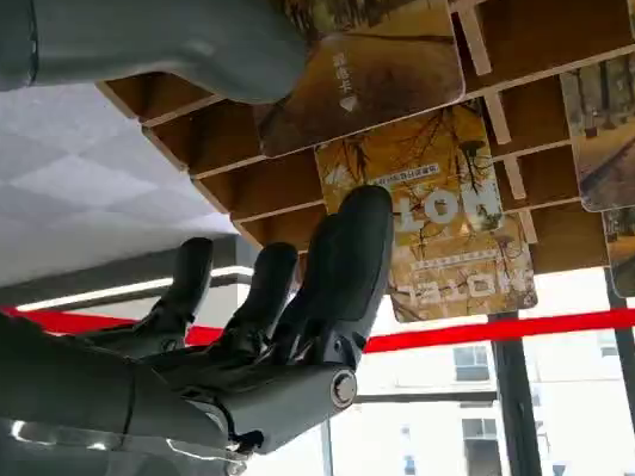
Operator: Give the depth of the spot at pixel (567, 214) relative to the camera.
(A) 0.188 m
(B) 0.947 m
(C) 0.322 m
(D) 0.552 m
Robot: (A)
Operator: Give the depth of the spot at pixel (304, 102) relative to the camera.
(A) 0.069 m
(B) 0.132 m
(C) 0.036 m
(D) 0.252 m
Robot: (B)
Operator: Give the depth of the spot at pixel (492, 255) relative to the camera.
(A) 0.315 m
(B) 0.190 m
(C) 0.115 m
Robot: (B)
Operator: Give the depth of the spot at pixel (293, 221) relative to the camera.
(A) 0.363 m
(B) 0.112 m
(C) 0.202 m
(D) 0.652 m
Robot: (C)
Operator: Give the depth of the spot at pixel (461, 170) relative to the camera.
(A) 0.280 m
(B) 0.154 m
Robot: (B)
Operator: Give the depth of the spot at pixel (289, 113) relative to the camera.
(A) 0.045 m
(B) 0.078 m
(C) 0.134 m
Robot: (C)
